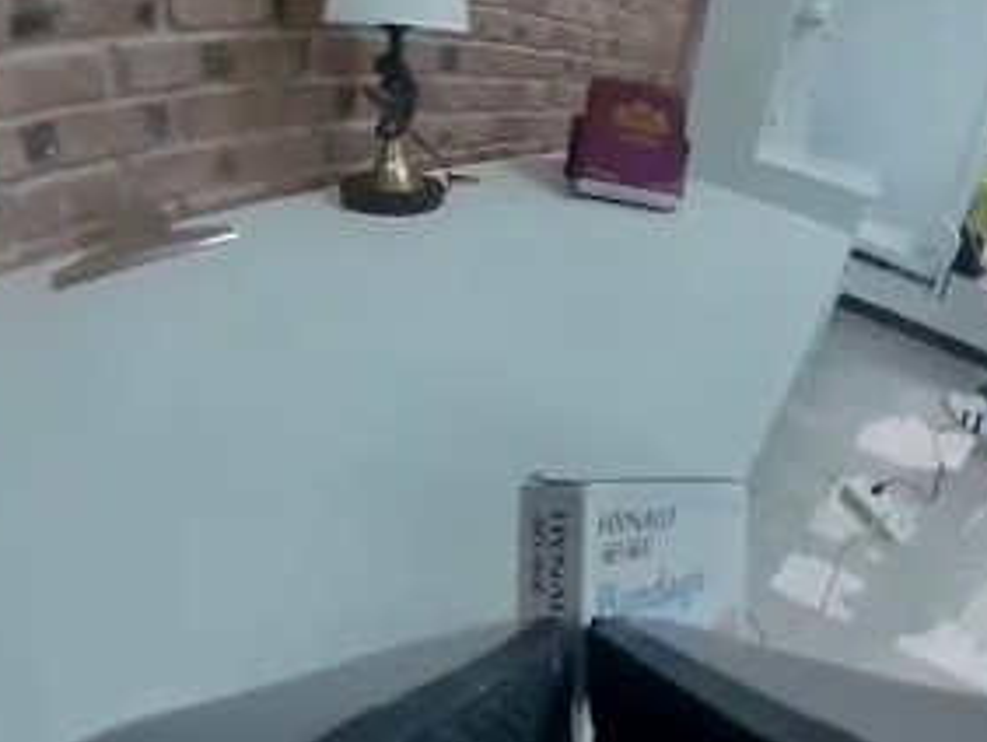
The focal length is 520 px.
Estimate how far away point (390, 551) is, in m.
0.232
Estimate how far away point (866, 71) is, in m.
2.064
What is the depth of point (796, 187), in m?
1.380
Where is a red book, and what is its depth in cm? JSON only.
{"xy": [628, 134], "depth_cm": 76.0}
